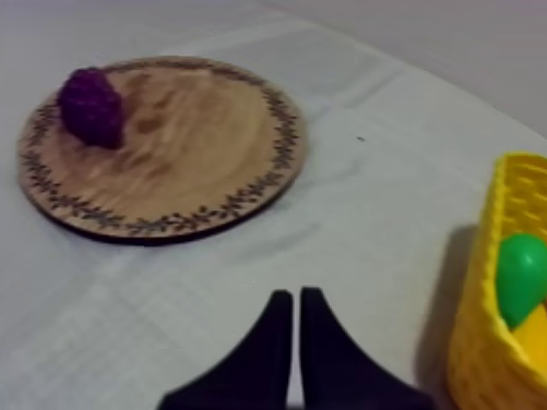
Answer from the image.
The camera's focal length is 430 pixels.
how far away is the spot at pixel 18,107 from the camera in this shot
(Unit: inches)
16.9 in.
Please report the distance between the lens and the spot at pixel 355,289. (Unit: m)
0.319 m.
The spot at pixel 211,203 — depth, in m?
0.352 m.
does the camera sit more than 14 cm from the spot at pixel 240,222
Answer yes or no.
Yes.
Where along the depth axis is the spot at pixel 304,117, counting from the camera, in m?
0.475 m.
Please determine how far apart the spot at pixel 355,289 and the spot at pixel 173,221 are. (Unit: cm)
15.3 cm.
